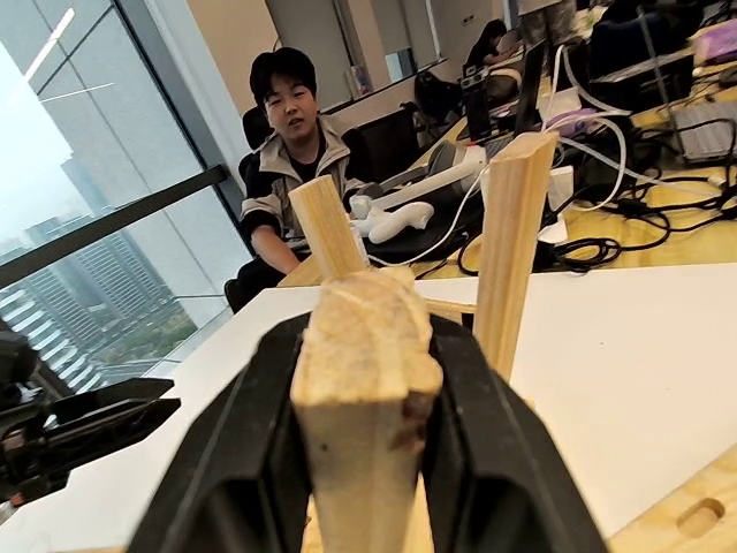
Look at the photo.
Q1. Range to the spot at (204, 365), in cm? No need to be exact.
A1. 58 cm

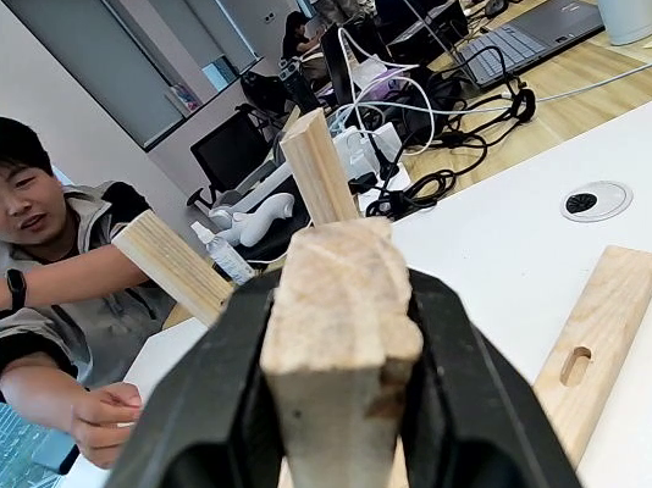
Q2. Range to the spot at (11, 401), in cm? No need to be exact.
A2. 54 cm

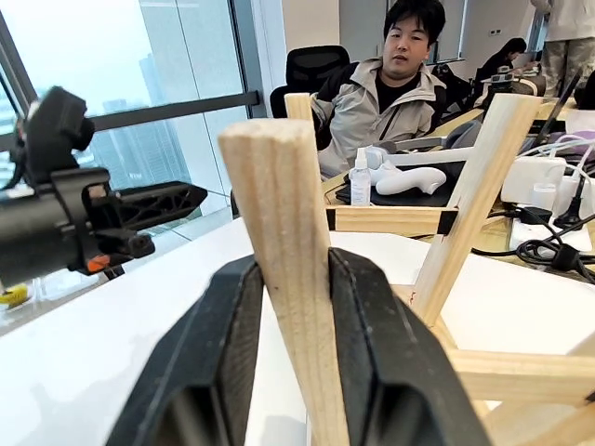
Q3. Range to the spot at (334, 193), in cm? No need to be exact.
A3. 72 cm

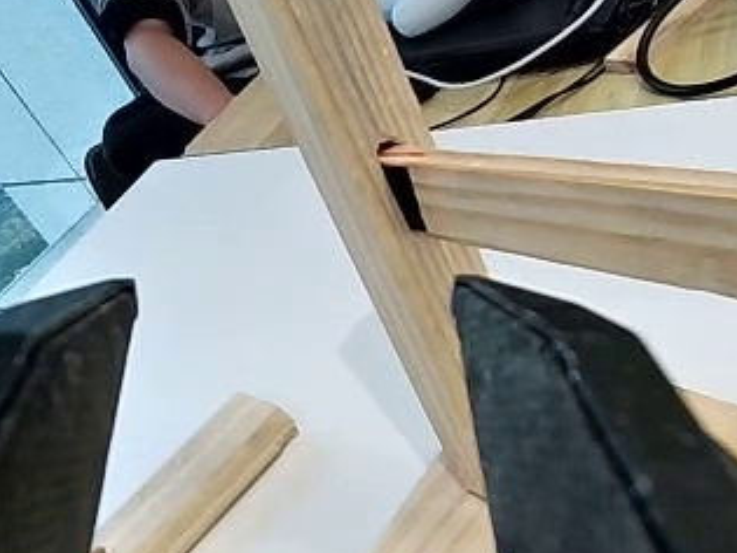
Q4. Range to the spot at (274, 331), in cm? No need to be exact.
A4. 40 cm

